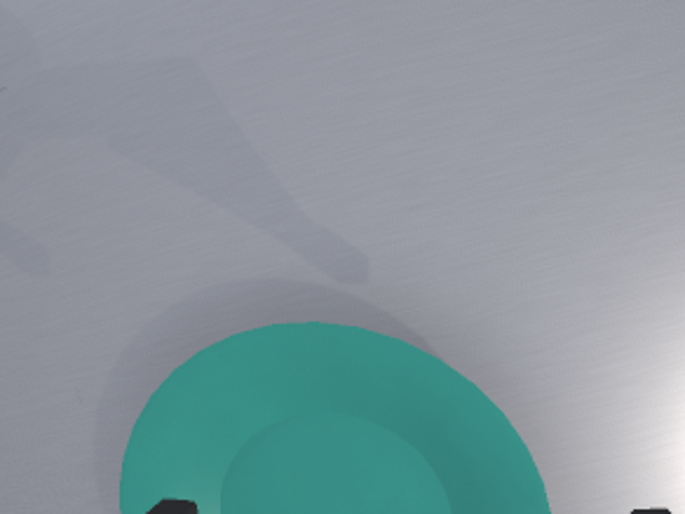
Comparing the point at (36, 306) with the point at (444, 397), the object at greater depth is the point at (36, 306).
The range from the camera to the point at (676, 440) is 21.8 cm.
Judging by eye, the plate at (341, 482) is 23.9 cm from the camera.
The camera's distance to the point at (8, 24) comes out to 26.2 cm.
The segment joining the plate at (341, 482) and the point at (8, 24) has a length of 22.6 cm.
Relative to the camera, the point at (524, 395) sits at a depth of 22.9 cm.
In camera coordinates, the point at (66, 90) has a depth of 25.7 cm.
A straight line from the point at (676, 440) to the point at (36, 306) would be 24.9 cm long.
